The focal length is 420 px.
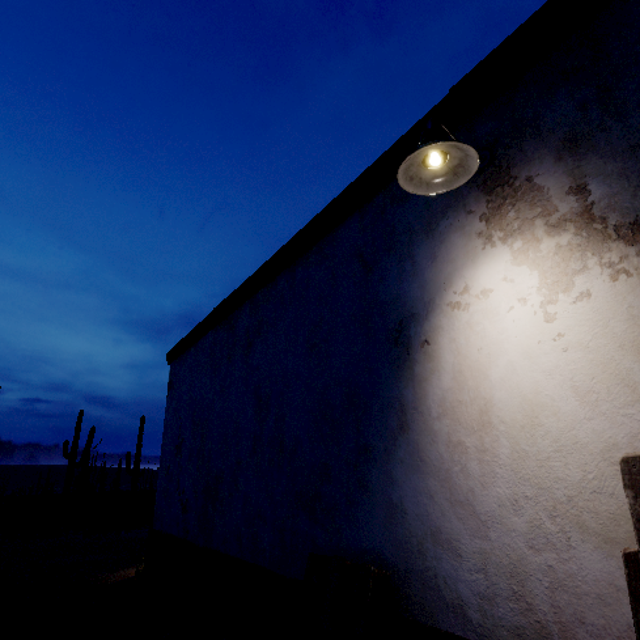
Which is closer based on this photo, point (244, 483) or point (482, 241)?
point (482, 241)

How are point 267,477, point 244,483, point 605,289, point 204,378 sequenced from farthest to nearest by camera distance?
1. point 204,378
2. point 244,483
3. point 267,477
4. point 605,289

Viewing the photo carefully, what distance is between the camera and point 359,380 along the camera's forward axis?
3546 millimetres

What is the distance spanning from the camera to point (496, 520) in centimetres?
237

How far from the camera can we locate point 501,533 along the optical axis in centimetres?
233

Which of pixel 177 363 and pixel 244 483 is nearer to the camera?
pixel 244 483

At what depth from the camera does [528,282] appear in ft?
7.88

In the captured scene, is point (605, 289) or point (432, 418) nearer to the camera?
point (605, 289)

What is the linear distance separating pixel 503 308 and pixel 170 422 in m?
7.37

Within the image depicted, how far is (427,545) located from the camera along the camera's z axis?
273cm

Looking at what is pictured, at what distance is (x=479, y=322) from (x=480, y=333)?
67 millimetres

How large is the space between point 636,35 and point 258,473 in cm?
476

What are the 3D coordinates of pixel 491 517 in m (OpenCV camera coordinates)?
(0.94, 1.08, 2.39)

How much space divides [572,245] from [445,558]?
194cm

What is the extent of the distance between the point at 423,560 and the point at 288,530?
173 cm

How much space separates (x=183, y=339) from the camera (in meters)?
8.22

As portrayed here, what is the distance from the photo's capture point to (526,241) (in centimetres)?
244

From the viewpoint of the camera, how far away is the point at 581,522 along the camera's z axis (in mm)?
2018

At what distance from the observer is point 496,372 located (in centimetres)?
249

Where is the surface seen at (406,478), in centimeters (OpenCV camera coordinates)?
(59, 108, 295)

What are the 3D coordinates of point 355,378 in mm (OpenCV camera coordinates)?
(296, 492, 3594)

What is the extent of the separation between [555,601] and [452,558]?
600 mm

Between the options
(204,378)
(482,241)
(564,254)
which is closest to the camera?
(564,254)
